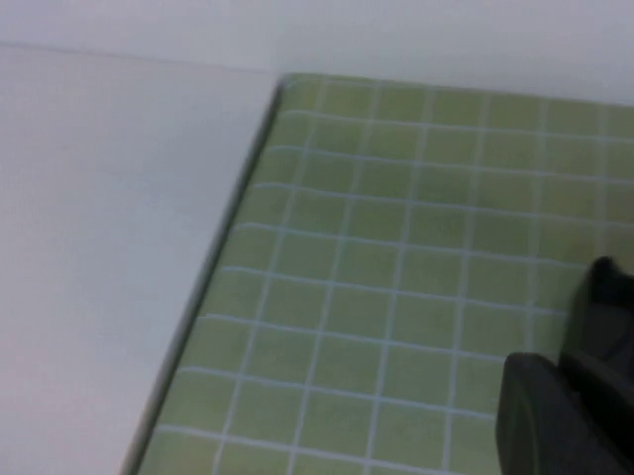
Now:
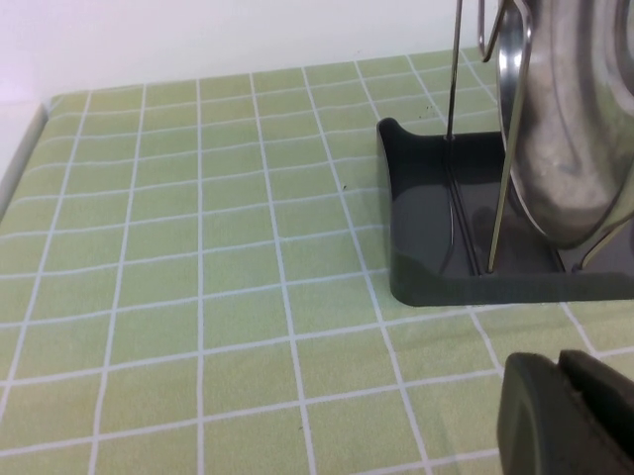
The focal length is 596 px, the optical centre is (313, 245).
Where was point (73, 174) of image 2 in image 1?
[298, 190]
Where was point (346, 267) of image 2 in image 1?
hidden
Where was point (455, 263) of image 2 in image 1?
hidden
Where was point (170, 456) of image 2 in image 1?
out of view
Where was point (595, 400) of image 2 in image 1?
on the gripper
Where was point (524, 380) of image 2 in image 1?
on the gripper
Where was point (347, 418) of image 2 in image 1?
out of view
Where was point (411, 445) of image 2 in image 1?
out of view
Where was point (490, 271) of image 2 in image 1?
out of view
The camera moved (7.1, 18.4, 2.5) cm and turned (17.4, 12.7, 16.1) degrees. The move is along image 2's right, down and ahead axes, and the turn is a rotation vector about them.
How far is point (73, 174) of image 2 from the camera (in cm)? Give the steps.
In image 1: (298, 190)
Lens distortion: small
Without the rotation = (298, 190) rotated by (-17.4, -12.7, -16.1) degrees = (173, 399)
Shift in y = 399 − 174 = 225 px
Pixels from centre = 399 − 245 = 154 px
Depth = (focal length × move down − pixels from centre × move ahead) / shift = (596 × 18.4 − 154 × 2.5) / 225 = (10966.4 − 385) / 225 = 10581.4 / 225 = 47.0 cm
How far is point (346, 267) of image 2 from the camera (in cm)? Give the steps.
In image 1: hidden, so can't triangulate
Depth ≈ 36.7 cm
